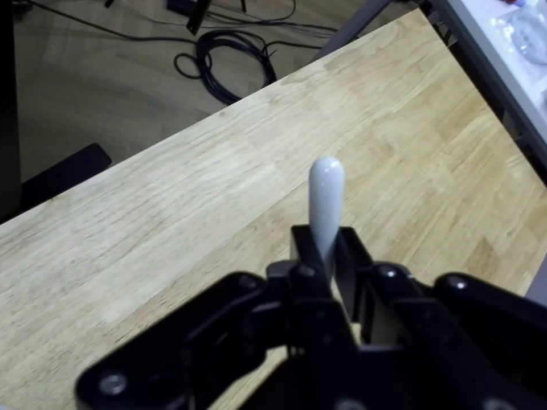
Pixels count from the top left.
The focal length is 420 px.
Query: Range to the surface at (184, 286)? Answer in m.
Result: Estimated at 0.438 metres.
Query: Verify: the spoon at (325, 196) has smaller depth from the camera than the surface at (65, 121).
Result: Yes
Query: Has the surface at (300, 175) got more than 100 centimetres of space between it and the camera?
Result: No
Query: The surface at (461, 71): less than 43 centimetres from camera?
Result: No
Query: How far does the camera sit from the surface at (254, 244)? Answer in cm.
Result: Looks like 49.8 centimetres.
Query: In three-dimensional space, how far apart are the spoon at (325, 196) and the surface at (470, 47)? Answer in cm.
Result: They're about 90.0 centimetres apart.
